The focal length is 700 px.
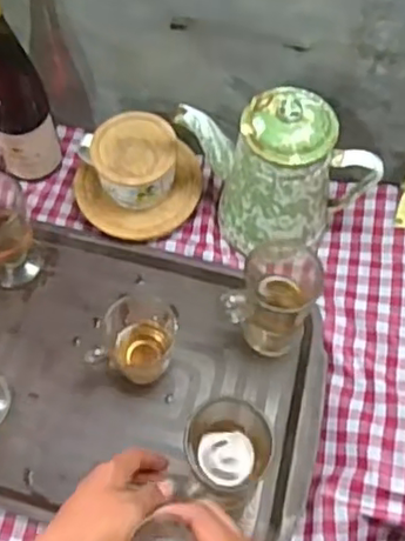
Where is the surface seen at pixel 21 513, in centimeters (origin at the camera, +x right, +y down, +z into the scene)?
(-17.9, 23.3, 72.3)

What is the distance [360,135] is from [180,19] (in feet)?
0.815

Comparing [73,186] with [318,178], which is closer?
[318,178]

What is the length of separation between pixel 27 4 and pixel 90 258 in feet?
0.989

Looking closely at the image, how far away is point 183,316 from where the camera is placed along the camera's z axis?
0.805 metres

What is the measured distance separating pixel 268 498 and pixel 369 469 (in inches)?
4.00

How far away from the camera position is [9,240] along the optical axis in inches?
29.68

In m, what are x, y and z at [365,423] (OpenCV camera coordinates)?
(0.161, 0.147, 0.743)

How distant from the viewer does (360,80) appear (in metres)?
0.709

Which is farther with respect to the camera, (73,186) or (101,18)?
(73,186)

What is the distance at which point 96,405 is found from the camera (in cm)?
76.5

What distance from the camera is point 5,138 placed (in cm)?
79.7

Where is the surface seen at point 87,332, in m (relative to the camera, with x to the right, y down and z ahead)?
(-0.131, 0.067, 0.804)

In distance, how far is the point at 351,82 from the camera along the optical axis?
0.714 m

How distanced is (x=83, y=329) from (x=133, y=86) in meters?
0.286

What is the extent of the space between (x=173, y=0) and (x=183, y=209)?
9.96 inches

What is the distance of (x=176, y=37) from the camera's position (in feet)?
2.337

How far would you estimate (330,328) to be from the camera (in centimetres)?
80.0

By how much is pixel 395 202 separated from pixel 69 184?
39.5cm

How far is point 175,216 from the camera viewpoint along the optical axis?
2.701 ft
